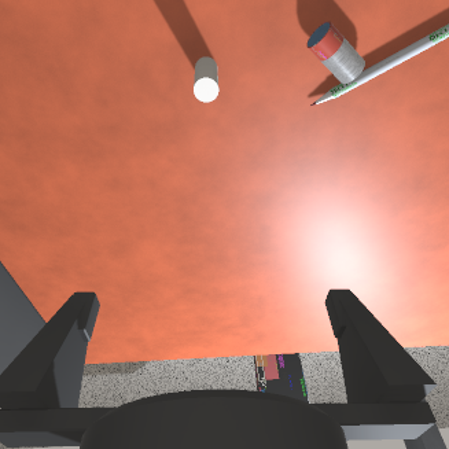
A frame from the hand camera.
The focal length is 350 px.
Give the depth of the pen relative to the camera. roughly 31.6 cm
Give the depth of the cylinder relative to the camera. roughly 28.4 cm
Give the depth of the battery relative to the camera. roughly 29.6 cm
Give the depth of the spot at (176, 146) relative to the camera. roughly 38.3 cm
Give the horizontal offset in the image from the fingertips to the pen. 17.3 cm to the right
